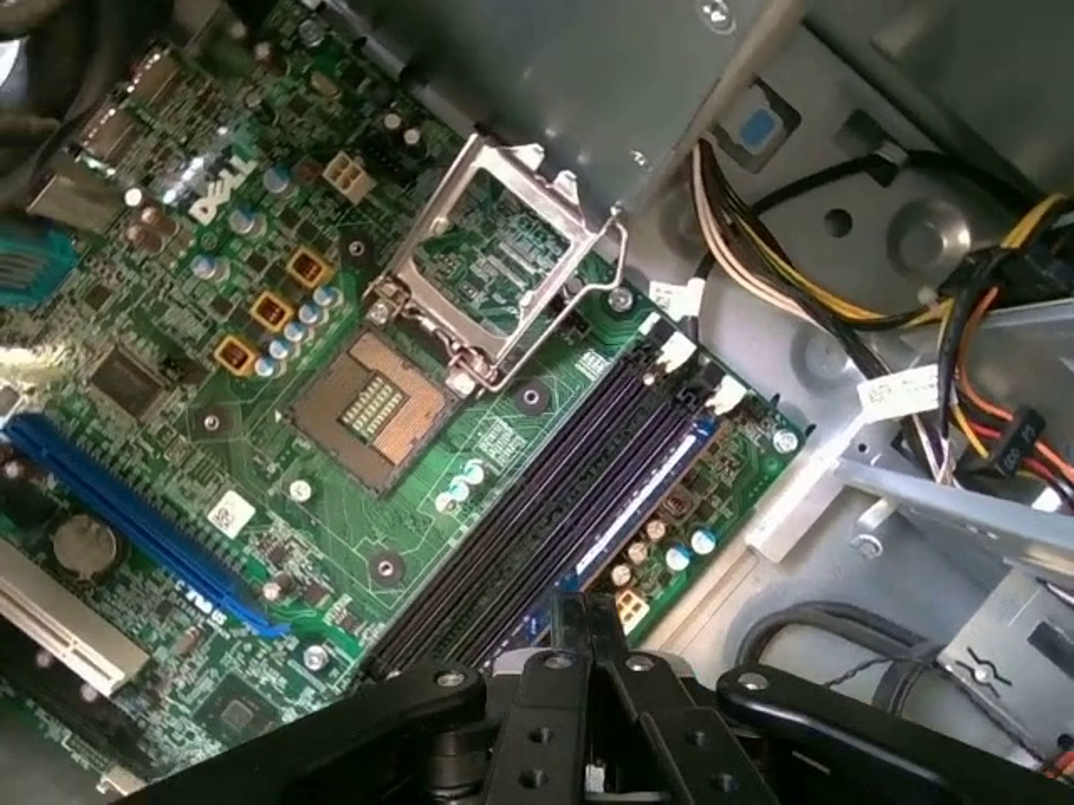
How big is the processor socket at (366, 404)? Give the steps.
True size ≈ 4.0 cm
Opposite edges: (325, 370), (420, 450)
Size in pixels = √((420 - 325)² + (450 - 370)²) = 124 px
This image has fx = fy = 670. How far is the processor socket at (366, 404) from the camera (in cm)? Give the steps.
Distance = focal length · true size / size in pixels = 670 · 4.0 / 124 = 21.6 cm
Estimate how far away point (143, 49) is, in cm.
16.5
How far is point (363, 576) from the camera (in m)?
0.22
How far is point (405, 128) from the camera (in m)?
0.21
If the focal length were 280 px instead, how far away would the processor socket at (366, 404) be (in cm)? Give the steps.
Distance = focal length · true size / size in pixels = 280 · 4.0 / 124 = 9.0 cm
